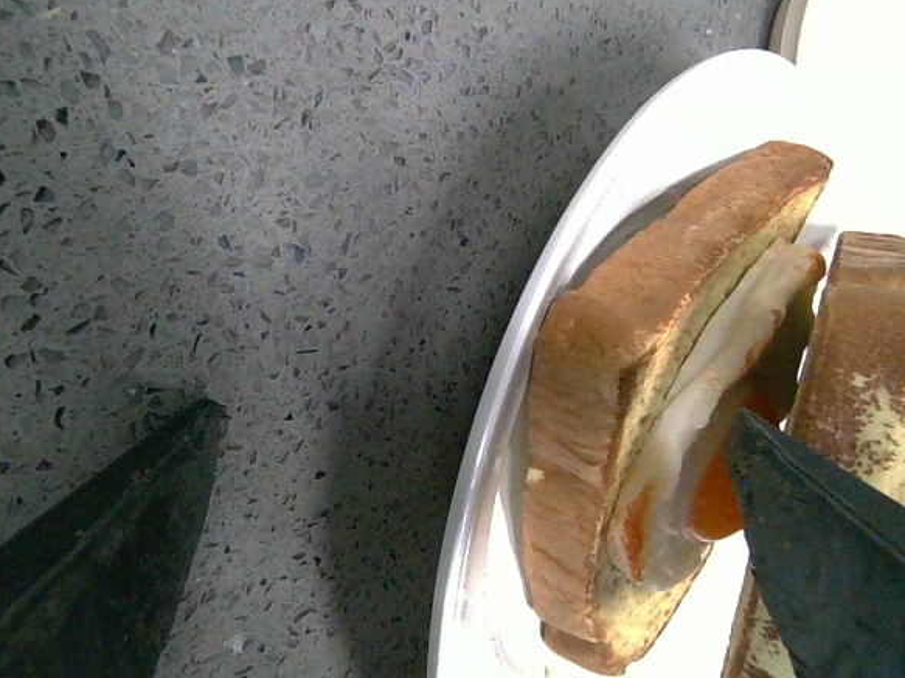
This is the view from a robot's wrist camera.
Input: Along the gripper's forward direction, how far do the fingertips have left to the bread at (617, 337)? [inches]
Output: Approx. 0.5 inches
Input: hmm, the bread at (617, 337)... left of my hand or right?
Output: Right
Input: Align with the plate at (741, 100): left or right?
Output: Right
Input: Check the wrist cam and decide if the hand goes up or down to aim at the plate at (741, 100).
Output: Up
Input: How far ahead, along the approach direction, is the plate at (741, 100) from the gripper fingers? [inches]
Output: Approx. 2.9 inches
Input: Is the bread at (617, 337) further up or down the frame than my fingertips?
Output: Up
